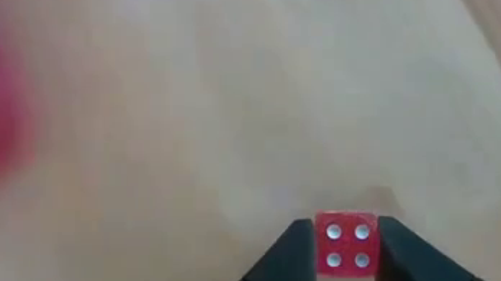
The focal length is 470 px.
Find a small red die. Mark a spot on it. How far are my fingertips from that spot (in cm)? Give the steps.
Where the fingertips would meet: pixel (353, 247), depth ≈ 10.9 cm
Small red die: pixel (347, 238), depth ≈ 10.8 cm
Ahead = object depth − fingertip depth = 10.8 − 10.9 = -0.1 cm
Right of the fingertips ≈ -0.1 cm
Down from the fingertips ≈ -0.2 cm
Distance = √(ahead² + right² + down²) = √((-0.1)² + (-0.1)² + (-0.2)²) = 0.2 cm
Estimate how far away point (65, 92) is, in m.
0.136
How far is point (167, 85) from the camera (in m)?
0.134
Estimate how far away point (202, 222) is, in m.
0.129
